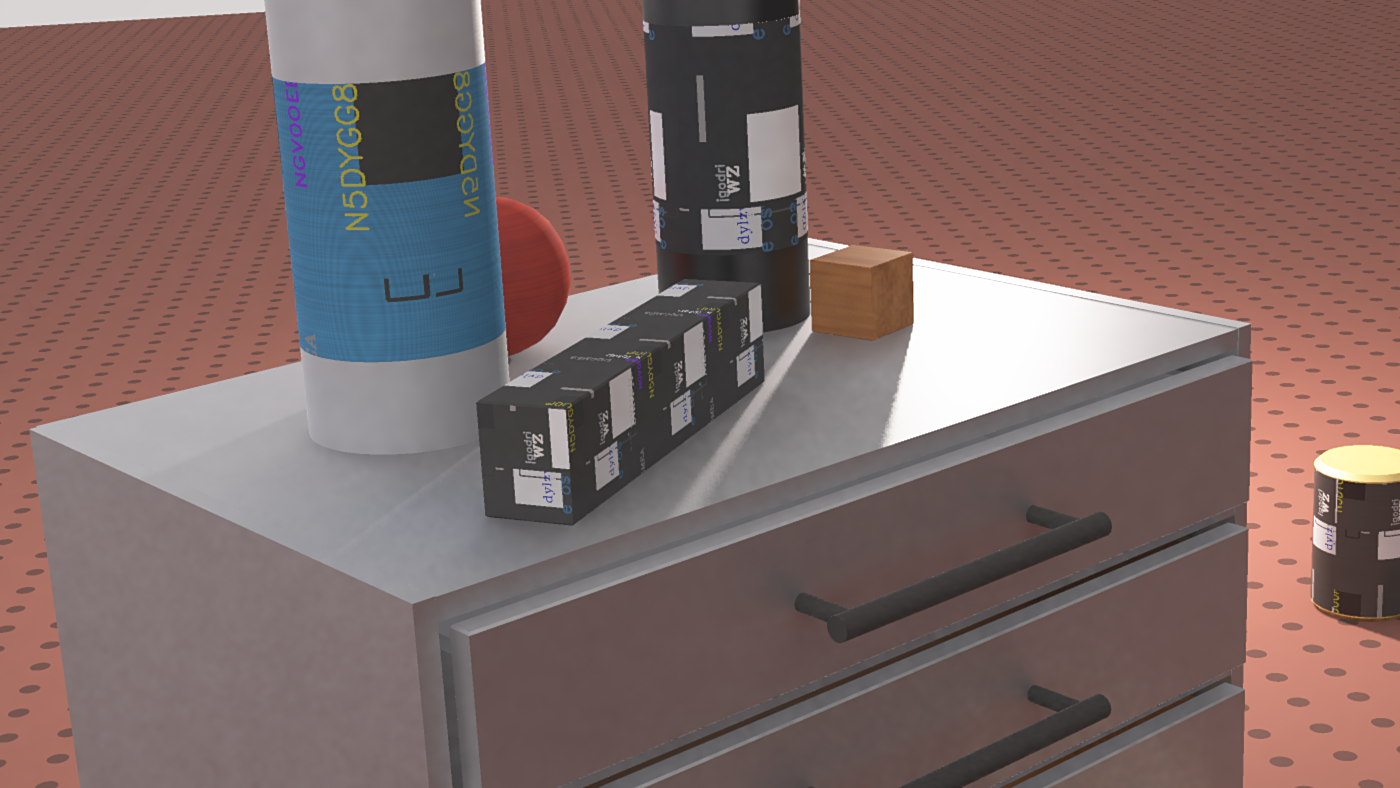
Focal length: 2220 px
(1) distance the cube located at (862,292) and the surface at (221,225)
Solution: 2199 millimetres.
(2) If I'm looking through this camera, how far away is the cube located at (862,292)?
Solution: 1055 millimetres.
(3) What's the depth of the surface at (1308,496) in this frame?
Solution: 1830 millimetres.
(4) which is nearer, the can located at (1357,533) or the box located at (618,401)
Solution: The box.
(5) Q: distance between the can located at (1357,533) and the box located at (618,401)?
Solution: 858 millimetres.
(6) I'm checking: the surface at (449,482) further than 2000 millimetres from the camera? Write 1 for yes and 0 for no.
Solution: 0
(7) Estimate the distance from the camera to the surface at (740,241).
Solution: 1069 millimetres.
